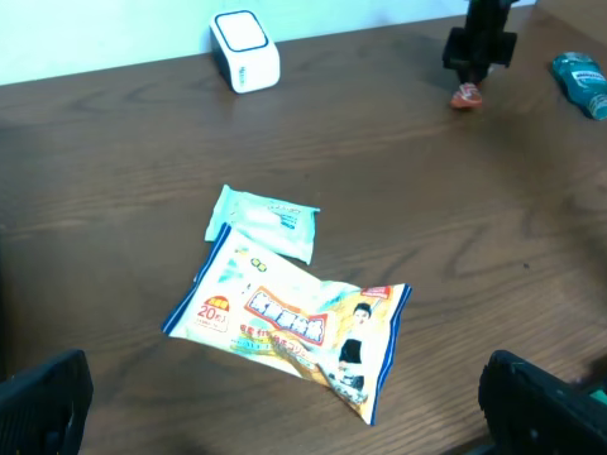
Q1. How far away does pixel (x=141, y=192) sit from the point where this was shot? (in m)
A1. 0.521 m.

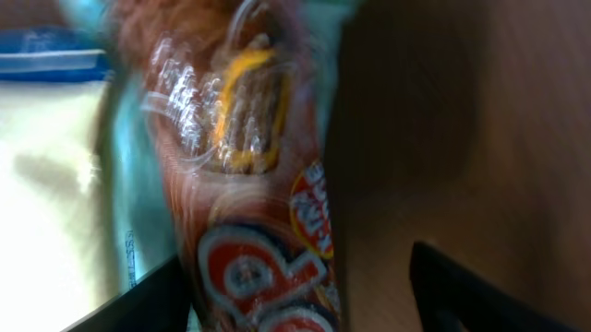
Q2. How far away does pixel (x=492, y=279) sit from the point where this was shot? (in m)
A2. 0.168 m.

